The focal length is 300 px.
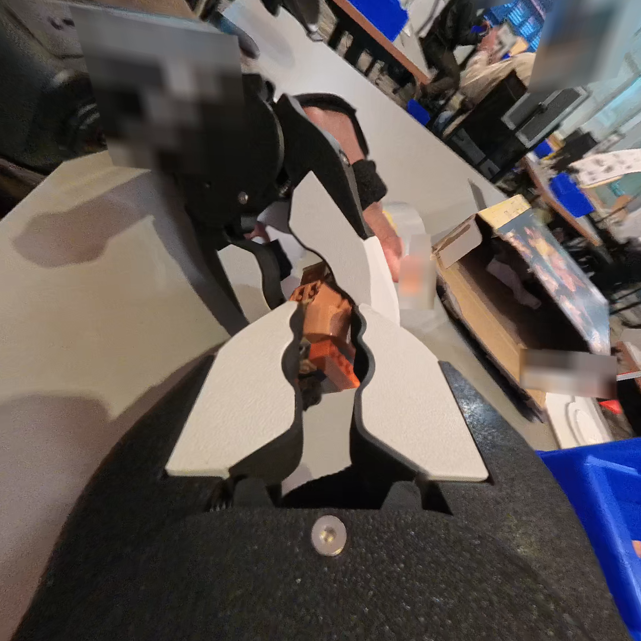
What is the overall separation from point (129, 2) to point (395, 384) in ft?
1.04

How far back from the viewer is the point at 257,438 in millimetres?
69

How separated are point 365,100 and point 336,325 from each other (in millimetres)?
631

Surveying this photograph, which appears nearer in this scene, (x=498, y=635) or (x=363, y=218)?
(x=498, y=635)

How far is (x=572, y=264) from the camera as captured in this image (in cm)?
53.7

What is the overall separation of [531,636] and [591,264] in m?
4.47

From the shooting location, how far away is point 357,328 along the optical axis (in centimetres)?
12.1

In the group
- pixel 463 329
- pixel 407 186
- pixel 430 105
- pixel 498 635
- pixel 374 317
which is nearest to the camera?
pixel 498 635

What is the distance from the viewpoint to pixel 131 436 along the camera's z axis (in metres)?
0.07

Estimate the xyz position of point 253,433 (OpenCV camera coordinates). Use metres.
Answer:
(-0.016, 0.027, 0.070)

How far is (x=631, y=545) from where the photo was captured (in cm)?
11.9

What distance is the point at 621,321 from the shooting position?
14.752 feet

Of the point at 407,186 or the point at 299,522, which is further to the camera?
the point at 407,186

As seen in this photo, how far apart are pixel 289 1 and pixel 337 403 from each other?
0.50 m

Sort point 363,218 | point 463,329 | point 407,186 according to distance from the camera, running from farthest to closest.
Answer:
point 407,186
point 463,329
point 363,218

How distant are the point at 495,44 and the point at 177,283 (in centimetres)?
288.9

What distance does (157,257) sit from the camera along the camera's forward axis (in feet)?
0.70

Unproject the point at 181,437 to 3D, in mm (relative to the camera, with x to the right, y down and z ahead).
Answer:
(-32, 27, 70)

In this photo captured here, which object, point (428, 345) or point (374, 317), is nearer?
point (374, 317)

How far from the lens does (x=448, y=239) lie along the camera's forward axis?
41.8 cm

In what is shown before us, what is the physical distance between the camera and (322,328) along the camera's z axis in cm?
13.2

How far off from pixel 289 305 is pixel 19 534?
14.6 cm

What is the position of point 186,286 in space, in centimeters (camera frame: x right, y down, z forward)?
(-9.5, -2.4, 21.5)
